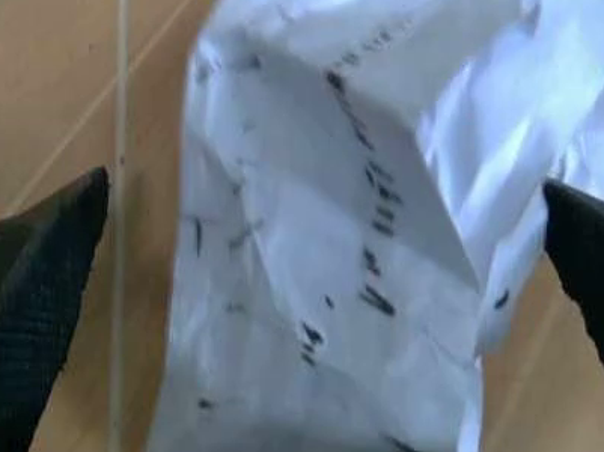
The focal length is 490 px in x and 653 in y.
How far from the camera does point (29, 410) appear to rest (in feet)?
0.28

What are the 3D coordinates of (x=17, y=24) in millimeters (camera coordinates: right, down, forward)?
(-102, -54, 163)

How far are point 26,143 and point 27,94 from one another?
0.047 feet

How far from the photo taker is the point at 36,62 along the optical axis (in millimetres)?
159

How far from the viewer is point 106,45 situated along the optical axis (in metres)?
0.16

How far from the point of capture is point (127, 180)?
0.492 feet

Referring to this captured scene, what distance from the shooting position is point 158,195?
149mm

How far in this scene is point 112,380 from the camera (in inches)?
5.35

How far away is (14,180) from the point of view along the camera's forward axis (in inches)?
5.85

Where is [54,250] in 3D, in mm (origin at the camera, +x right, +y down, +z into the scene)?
(-49, 4, 93)

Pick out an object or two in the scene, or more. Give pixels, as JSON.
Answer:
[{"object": "crumpled white paper wrapper", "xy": [390, 217]}]

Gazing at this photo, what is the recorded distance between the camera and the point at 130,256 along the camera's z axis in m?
0.14

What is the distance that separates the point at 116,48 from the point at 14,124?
0.127 feet
